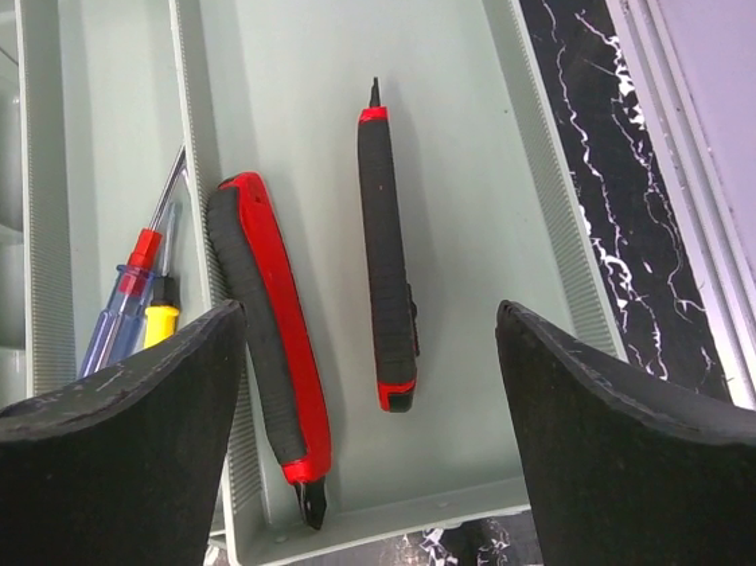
Relative to where the hand is now, is the pale green toolbox at x=234, y=38 left or right?
Answer: Left
The pale green toolbox at x=234, y=38: still ahead of the fingertips after they advance 500 millimeters in the direction they face? (Y/N)
Answer: N
Is the blue handle at x=115, y=334 right of the gripper or left of it?
Answer: Left
For this image, determine the depth of the blue handle at x=115, y=334.
Answer: About 307 millimeters
